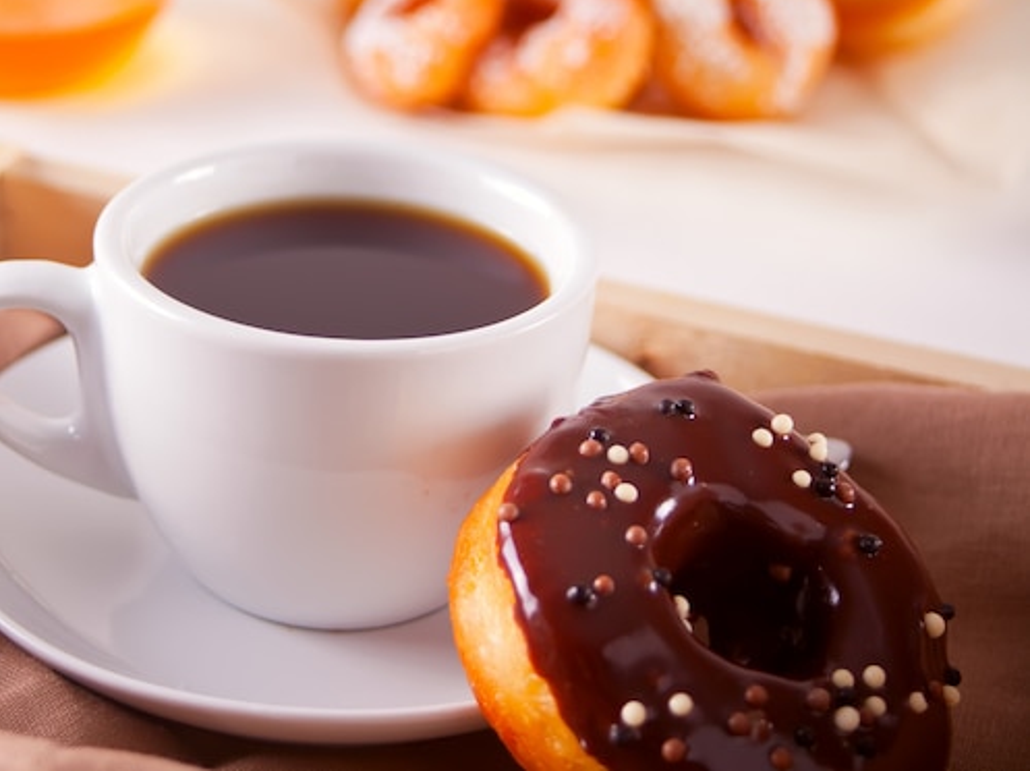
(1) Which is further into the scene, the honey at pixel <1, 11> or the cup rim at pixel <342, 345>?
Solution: the honey
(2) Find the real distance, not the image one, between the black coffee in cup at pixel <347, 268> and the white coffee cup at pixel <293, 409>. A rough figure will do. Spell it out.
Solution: five centimetres
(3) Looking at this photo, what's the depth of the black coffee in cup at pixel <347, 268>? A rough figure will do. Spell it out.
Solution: forty-three centimetres
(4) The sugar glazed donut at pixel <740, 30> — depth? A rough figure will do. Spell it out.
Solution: sixty-seven centimetres
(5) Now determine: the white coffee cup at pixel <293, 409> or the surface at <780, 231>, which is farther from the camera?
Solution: the surface at <780, 231>
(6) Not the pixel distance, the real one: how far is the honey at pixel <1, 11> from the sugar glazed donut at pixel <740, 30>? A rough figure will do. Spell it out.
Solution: twenty-two centimetres
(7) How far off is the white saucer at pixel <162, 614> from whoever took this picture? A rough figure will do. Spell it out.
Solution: forty-one centimetres
